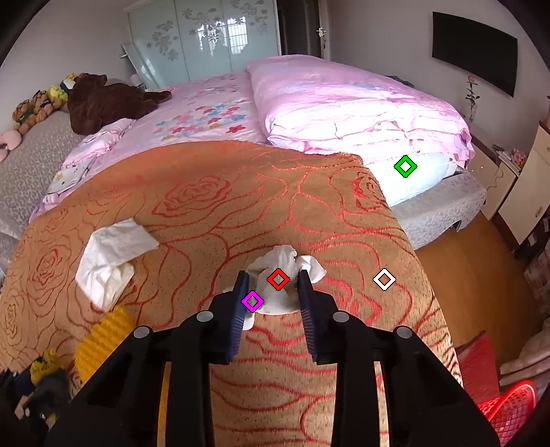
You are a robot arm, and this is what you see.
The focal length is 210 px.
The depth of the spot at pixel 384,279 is 12.8 cm.
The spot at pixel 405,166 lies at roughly 53.9 cm from the camera.
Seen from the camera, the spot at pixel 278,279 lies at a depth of 10.6 cm.
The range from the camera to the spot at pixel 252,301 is 10.4 cm.
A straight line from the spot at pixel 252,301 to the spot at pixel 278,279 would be 1.8 cm long.
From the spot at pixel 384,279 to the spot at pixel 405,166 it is 57.0 cm.
